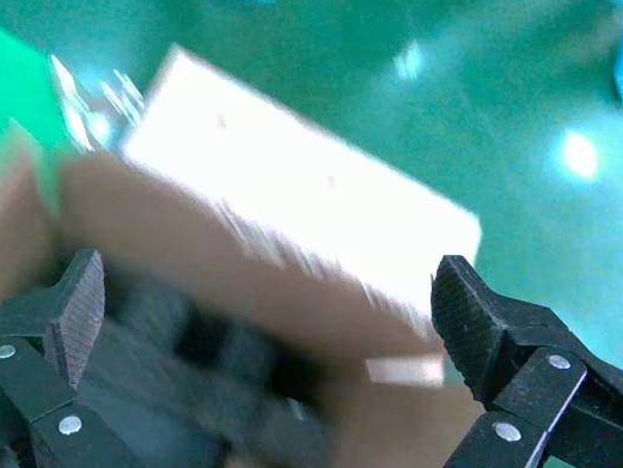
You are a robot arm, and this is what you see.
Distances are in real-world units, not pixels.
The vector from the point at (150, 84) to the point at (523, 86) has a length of 448 mm.
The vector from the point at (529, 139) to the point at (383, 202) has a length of 219 mm.
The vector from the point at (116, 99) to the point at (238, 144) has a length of 125 mm.
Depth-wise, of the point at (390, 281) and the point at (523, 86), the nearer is the point at (390, 281).
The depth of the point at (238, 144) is 512 mm.
